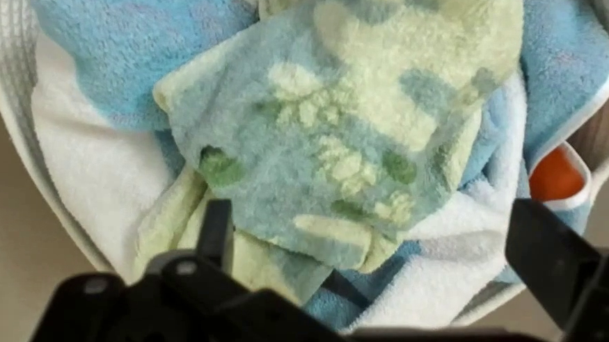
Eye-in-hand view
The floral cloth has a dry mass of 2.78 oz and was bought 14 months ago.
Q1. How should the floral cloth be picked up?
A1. Pinch a raised fold and lift it slowly so the other cloths stay behind.

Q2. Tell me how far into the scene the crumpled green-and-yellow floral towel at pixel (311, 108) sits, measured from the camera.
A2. Approximately 225 mm.

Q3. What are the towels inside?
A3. Basket

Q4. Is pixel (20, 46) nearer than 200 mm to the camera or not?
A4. no

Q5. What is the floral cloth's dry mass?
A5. 2.78 oz

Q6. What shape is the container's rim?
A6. Round

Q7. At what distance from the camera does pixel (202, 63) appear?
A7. 233 mm from the camera.

